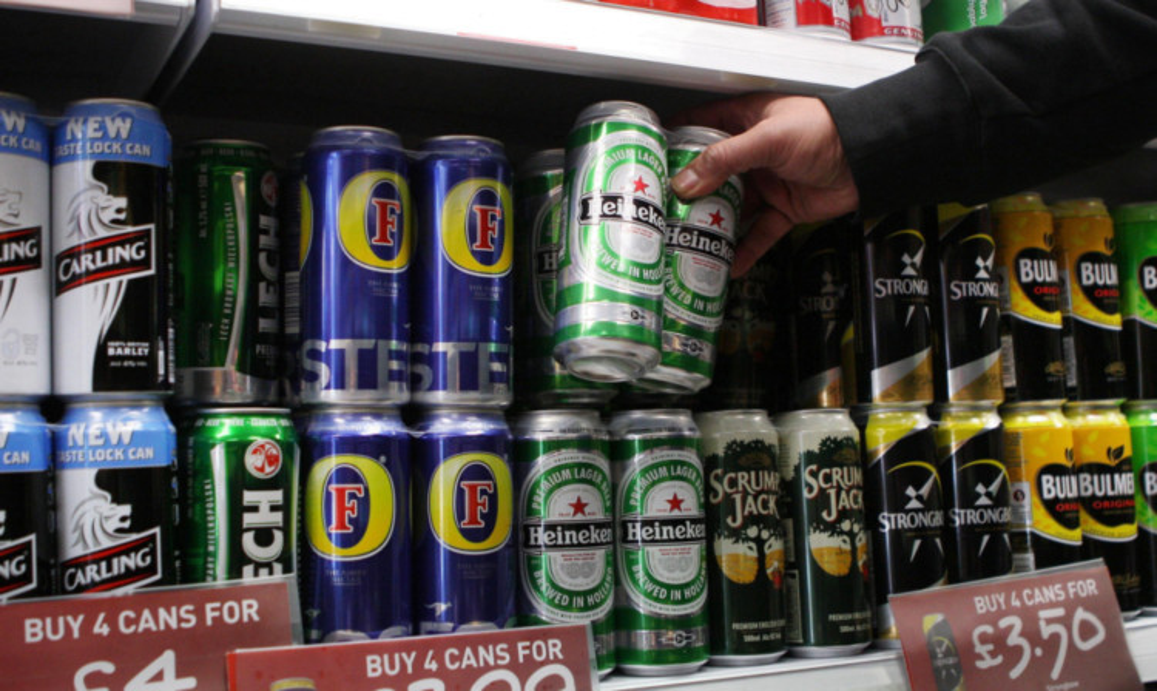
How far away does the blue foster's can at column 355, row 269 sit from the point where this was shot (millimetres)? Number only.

997

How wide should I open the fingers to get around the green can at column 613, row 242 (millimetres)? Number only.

60

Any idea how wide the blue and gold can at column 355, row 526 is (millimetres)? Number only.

63

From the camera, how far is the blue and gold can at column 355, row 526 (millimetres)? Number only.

979

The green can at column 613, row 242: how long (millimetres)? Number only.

170

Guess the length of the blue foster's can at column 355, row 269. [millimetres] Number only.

167

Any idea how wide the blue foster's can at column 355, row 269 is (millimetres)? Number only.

64

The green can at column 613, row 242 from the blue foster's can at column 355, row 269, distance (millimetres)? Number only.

157

